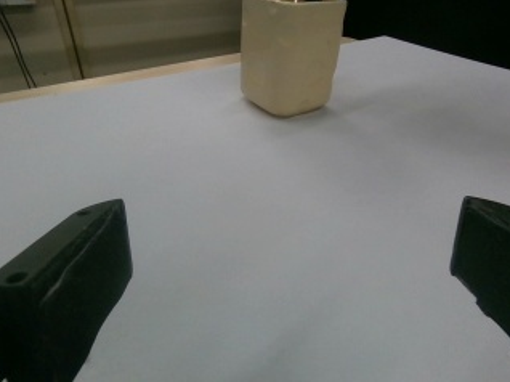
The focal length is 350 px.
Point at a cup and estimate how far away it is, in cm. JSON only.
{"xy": [289, 52], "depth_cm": 31.5}
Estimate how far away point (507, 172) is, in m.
0.30
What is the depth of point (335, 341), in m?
0.17
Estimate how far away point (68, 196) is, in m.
0.25
